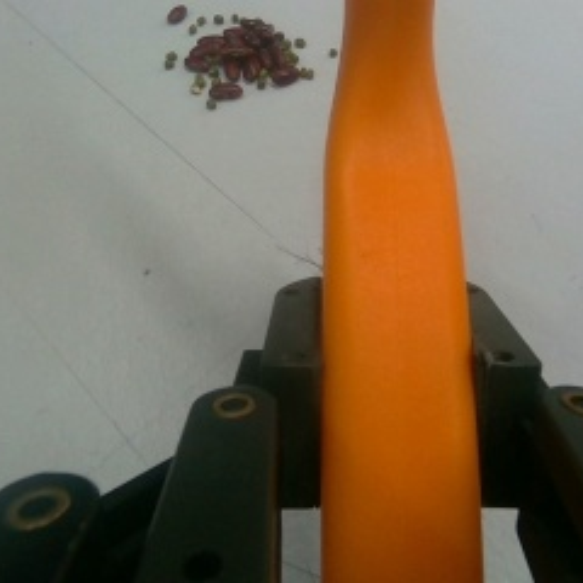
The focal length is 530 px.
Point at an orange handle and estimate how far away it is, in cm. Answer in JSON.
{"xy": [399, 426], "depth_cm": 7.4}
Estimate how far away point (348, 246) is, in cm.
8.5
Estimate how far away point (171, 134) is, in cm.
24.8
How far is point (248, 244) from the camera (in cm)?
22.1
